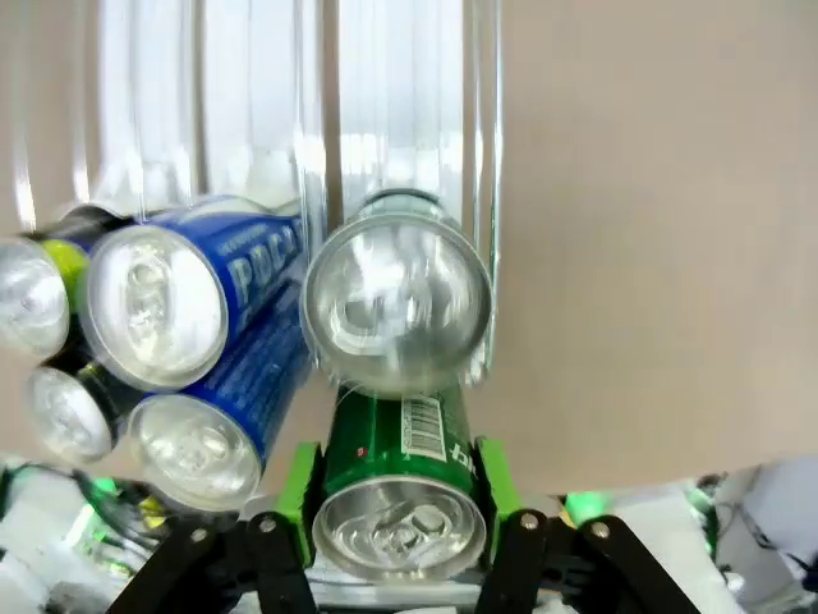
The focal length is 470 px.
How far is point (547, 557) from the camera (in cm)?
9.3
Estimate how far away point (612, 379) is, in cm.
29.5
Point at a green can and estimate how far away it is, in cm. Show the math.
Location: (399, 518)
Edge pixels: (323, 485), (475, 483)
Apparent span = √((475 − 323)² + (485 − 483)²) = 152 px
Real span ≈ 4.0 cm
Depth = focal length × real span ÷ apparent span = 470 × 4.0 ÷ 152 = 12.4 cm
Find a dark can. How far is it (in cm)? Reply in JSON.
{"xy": [44, 262], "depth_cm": 13.6}
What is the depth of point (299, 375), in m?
0.21
